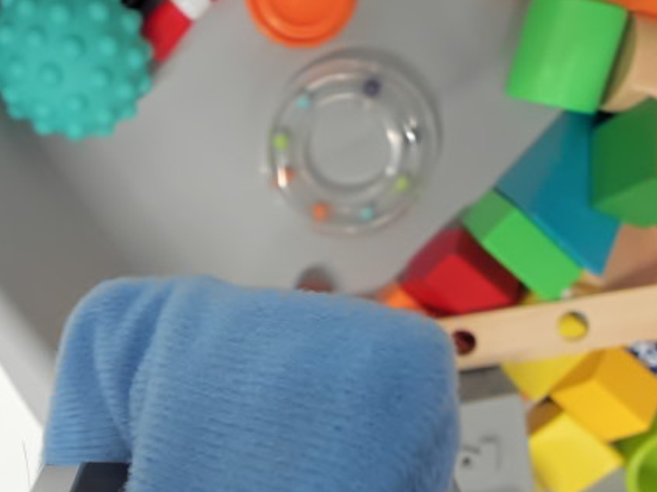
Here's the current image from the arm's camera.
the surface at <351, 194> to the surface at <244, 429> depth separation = 29.9 centimetres.
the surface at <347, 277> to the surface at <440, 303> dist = 5.2 centimetres.
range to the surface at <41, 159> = 36.0 centimetres.
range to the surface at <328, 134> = 38.4 centimetres.
